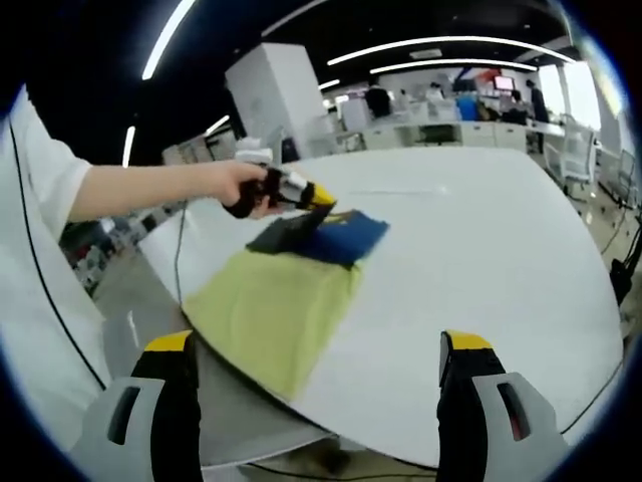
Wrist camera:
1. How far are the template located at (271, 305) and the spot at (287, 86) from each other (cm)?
325.4 cm
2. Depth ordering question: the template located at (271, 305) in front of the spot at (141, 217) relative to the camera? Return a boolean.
true
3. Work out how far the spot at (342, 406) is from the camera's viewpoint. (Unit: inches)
7.2 in
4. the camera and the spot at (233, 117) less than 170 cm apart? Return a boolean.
false
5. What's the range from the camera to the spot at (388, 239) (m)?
0.411 m
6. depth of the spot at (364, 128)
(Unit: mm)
2309 mm
